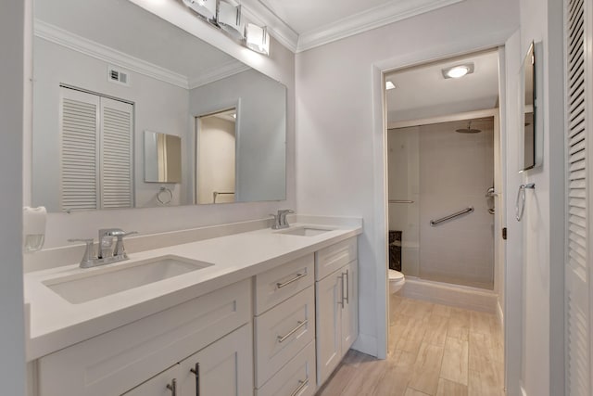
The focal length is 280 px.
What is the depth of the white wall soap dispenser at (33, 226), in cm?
63.1
